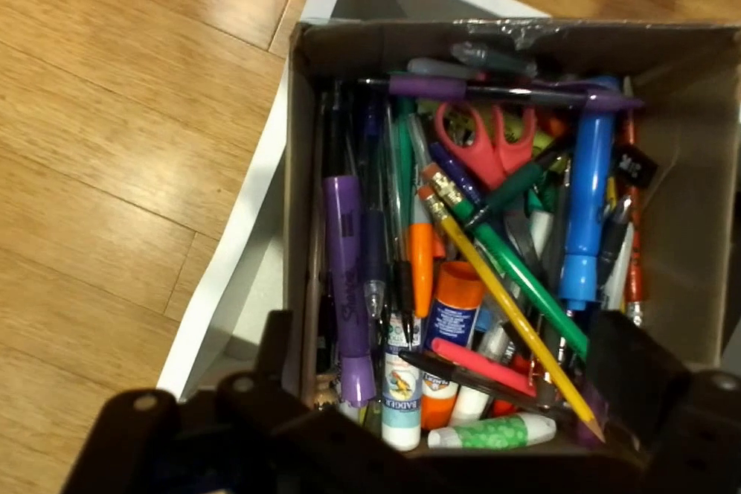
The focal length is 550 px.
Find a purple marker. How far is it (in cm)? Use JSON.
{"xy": [347, 283], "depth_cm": 27.2}
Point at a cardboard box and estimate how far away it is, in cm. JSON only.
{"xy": [693, 224], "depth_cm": 26.5}
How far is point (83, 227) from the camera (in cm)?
79.6
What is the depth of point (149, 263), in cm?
80.2
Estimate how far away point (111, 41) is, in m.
0.766
